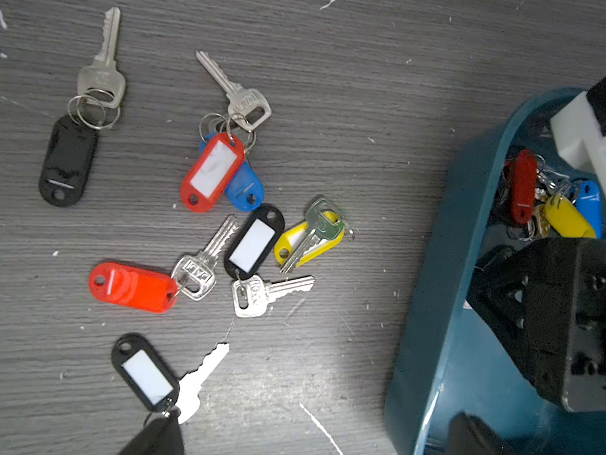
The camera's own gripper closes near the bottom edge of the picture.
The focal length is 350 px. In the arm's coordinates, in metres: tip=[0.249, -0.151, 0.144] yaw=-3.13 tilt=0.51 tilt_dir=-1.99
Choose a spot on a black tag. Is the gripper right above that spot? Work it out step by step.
Black tag: at (74, 139)
Spot straight below the gripper: (259, 324)
Offset right in the picture ≈ -0.102 m
Offset up in the picture ≈ 0.103 m
Picture right, in the arm's axes = (cos(yaw), sin(yaw)) = (cos(-3.13), sin(-3.13)) = (-1.000, -0.012)
Picture up, in the arm's axes = (-sin(yaw), cos(yaw)) = (0.012, -1.000)
Move = offset right · picture right + offset up · picture up = -0.102 · (-1.000, -0.012) + 0.103 · (0.012, -1.000) = (0.103, -0.102) m
Target = tip + move = (0.249, -0.151) + (0.103, -0.102) = (0.352, -0.253) m
Distance to move = √(0.103² + (-0.102)²) = 0.145 m
Lined up (within 0.02 m)? 0.145 ≥ 0.02, so no
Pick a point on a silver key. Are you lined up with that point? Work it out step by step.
Silver key: at (248, 100)
Spot straight below the gripper: (259, 324)
Offset right in the picture ≈ -0.006 m
Offset up in the picture ≈ 0.130 m
Picture right, in the arm's axes = (cos(yaw), sin(yaw)) = (cos(-3.13), sin(-3.13)) = (-1.000, -0.012)
Picture up, in the arm's axes = (-sin(yaw), cos(yaw)) = (0.012, -1.000)
Move = offset right · picture right + offset up · picture up = -0.006 · (-1.000, -0.012) + 0.130 · (0.012, -1.000) = (0.008, -0.130) m
Target = tip + move = (0.249, -0.151) + (0.008, -0.130) = (0.257, -0.281) m
Distance to move = √(0.008² + (-0.130)²) = 0.130 m
Lined up (within 0.02 m)? 0.130 ≥ 0.02, so no
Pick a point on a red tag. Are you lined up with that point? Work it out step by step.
Red tag: at (217, 165)
Spot straight below the gripper: (259, 324)
Offset right in the picture ≈ -0.025 m
Offset up in the picture ≈ 0.091 m
Picture right, in the arm's axes = (cos(yaw), sin(yaw)) = (cos(-3.13), sin(-3.13)) = (-1.000, -0.012)
Picture up, in the arm's axes = (-sin(yaw), cos(yaw)) = (0.012, -1.000)
Move = offset right · picture right + offset up · picture up = -0.025 · (-1.000, -0.012) + 0.091 · (0.012, -1.000) = (0.026, -0.091) m
Target = tip + move = (0.249, -0.151) + (0.026, -0.091) = (0.275, -0.242) m
Distance to move = √(0.026² + (-0.091)²) = 0.095 m
Lined up (within 0.02 m)? 0.095 ≥ 0.02, so no
